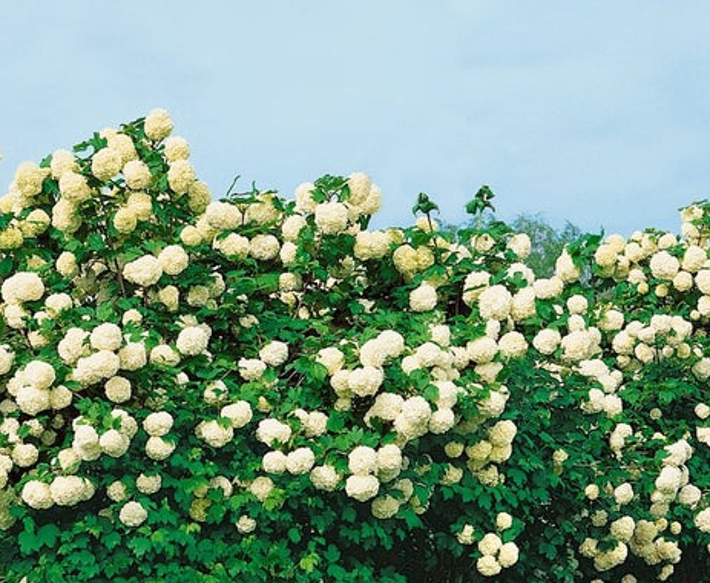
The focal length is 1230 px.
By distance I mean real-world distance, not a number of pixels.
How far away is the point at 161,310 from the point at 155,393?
0.53 metres

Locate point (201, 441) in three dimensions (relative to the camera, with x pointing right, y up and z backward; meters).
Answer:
(-0.77, -0.75, -6.19)

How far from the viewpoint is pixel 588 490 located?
7101 mm

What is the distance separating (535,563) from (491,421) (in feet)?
3.85

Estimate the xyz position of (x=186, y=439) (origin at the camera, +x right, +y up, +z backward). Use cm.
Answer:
(-85, -75, -619)

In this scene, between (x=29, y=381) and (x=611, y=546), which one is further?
(x=611, y=546)

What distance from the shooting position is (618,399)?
746 centimetres

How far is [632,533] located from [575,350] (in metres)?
1.28

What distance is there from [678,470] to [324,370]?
8.91 feet

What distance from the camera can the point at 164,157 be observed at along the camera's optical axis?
22.3 ft

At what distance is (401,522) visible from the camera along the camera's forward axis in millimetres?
6570

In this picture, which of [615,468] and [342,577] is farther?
[615,468]

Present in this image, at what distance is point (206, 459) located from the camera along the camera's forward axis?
6206mm

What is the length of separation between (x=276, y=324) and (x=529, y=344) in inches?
60.4

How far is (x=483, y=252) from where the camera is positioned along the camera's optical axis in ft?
23.6

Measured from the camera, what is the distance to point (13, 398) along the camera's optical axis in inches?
253

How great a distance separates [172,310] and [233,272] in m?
0.38

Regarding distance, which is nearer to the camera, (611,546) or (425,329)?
(425,329)

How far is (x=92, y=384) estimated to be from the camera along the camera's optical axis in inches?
240

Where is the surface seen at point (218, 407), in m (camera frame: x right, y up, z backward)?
(-0.68, -0.58, -6.16)

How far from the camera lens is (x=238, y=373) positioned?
6.49 metres
